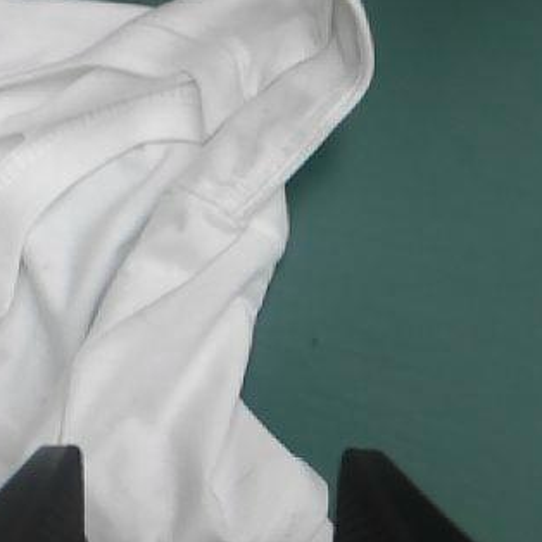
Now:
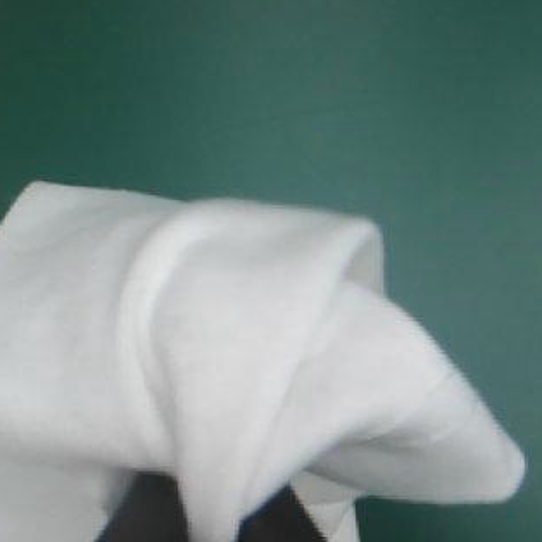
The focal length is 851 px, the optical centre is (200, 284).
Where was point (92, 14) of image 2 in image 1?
out of view
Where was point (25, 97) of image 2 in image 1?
out of view
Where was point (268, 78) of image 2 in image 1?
out of view
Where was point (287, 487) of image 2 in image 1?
on the gripper
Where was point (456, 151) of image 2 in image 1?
out of view
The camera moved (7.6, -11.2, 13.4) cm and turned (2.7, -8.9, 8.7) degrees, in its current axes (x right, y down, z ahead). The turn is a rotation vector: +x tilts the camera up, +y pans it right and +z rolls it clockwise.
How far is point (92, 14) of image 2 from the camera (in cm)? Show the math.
Match in image 1: out of view, so can't triangulate
Depth by eye ≈ 25.9 cm
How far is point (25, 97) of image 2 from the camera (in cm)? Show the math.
Match in image 1: out of view, so can't triangulate
Depth by eye ≈ 25.7 cm
